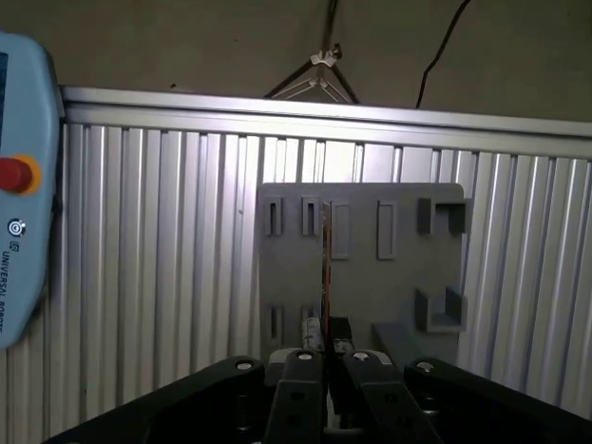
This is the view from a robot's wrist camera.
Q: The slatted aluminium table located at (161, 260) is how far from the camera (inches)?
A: 15.3 in.
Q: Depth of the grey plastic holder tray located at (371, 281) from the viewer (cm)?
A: 38.3 cm.
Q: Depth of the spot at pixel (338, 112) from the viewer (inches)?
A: 14.8 in.
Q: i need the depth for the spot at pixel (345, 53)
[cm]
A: 110.7 cm.
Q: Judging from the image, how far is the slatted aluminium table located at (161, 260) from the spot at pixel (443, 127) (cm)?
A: 32.0 cm.
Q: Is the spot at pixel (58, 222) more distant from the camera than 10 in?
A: Yes.
